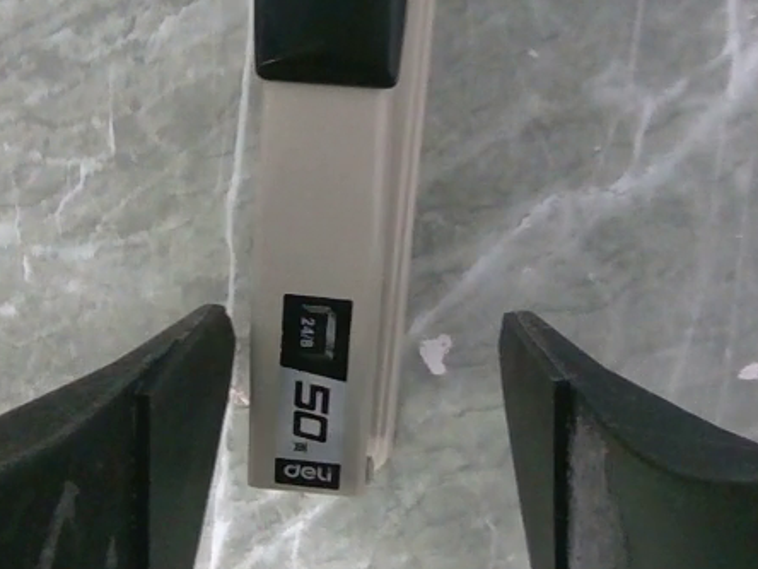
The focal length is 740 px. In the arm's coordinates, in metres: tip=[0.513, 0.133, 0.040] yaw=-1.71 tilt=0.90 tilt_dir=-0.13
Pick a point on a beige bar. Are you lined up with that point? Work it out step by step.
Beige bar: at (340, 222)
Going straight down, the gripper lands at: (365, 328)
Offset right in the image ~ -0.004 m
Offset up in the image ~ 0.021 m
Image right, in the arm's axes = (cos(yaw), sin(yaw)) = (cos(-1.71), sin(-1.71)) = (-0.139, -0.990)
Image up, in the arm's axes = (-sin(yaw), cos(yaw)) = (0.990, -0.139)
Move = offset right * image right + offset up * image up = -0.004 * (-0.139, -0.990) + 0.021 * (0.990, -0.139) = (0.021, 0.001) m
Target = tip + move = (0.513, 0.133) + (0.021, 0.001) = (0.534, 0.134) m
Length of the move = sqrt(0.021**2 + 0.001**2) = 0.021 m
Lined up (within 0.02 m)? 0.021 >= 0.02, so no
